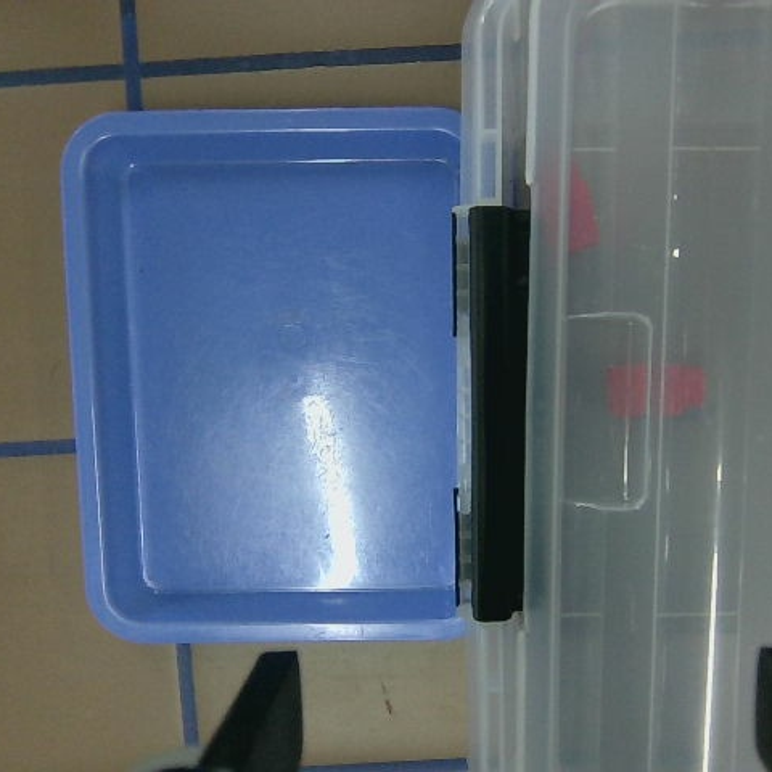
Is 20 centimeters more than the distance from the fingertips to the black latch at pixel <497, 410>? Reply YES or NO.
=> YES.
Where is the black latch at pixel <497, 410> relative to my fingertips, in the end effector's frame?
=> 0.3 centimeters left, 3.1 centimeters up, 16.2 centimeters forward.
